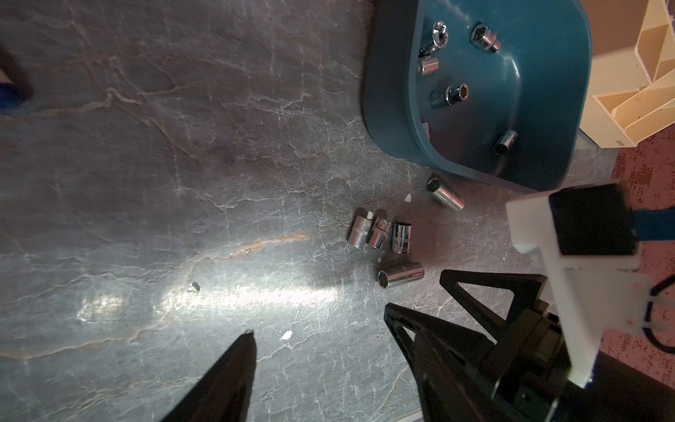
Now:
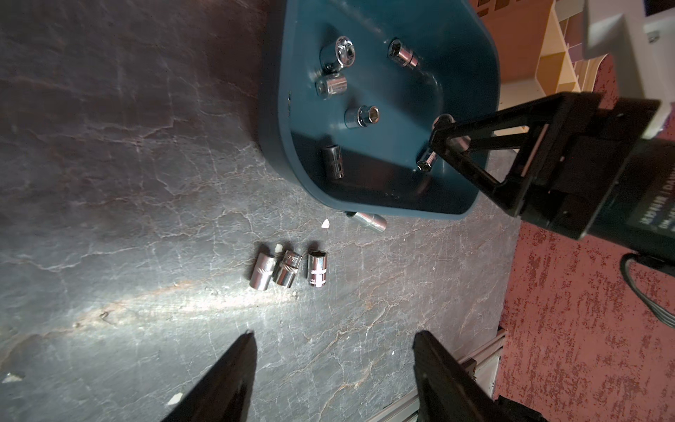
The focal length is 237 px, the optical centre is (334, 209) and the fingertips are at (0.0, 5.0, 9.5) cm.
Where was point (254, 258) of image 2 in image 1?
[351, 221]
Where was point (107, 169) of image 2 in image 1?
[259, 132]
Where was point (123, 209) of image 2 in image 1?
[266, 166]
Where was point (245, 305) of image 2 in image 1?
[341, 262]
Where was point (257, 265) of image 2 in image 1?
[355, 226]
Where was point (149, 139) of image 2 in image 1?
[287, 110]
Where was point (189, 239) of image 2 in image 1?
[306, 196]
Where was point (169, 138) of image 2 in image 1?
[299, 110]
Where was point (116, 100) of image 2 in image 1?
[269, 78]
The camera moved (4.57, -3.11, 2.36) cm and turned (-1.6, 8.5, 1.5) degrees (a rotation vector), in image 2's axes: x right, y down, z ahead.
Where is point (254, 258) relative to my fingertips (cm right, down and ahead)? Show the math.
Match in image 1: (351, 221)
Lens distortion: small
Without the rotation = (351, 221) rotated by (1.6, -8.5, -1.5) degrees = (316, 214)
Parallax in x = 316 - 254 = 62 px
Pixels from centre = 316 - 334 = -18 px
Depth = (focal length · move right - pixels from centre · move ahead) / parallax = (237 · 4.57 - (-18) · 2.36) / 62 = (1083.09 - (-42.48)) / 62 = 1125.57 / 62 = 18.2 cm
Right of the camera ≈ -6.1 cm
Down from the camera ≈ 3.5 cm
From the fingertips = (right, down, depth) - fingertips = (-6.1, 3.5, 18.2) - (0.0, 5.0, 9.5) = (-6.1, -1.5, 8.7) cm
If I closed now, would that point be between the fingertips? no
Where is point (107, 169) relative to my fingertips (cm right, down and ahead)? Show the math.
Match in image 1: (259, 132)
Lens distortion: small
Without the rotation = (259, 132) rotated by (1.6, -8.5, -1.5) degrees = (215, 122)
Parallax in x = 215 - 107 = 108 px
Pixels from centre = 215 - 334 = -119 px
Depth = (focal length · move right - pixels from centre · move ahead) / parallax = (237 · 4.57 - (-119) · 2.36) / 108 = (1083.09 - (-280.84)) / 108 = 1363.93 / 108 = 12.6 cm
Right of the camera = (x - centre x) · depth / focal length = (107 - 334) · 12.6 / 237 = -12.1 cm
Down from the camera = (y - centre y) · depth / focal length = (169 - 209) · 12.6 / 237 = -2.1 cm
From the fingertips = (right, down, depth) - fingertips = (-12.1, -2.1, 12.6) - (0.0, 5.0, 9.5) = (-12.1, -7.1, 3.1) cm
If I closed now, would that point be between the fingertips? no
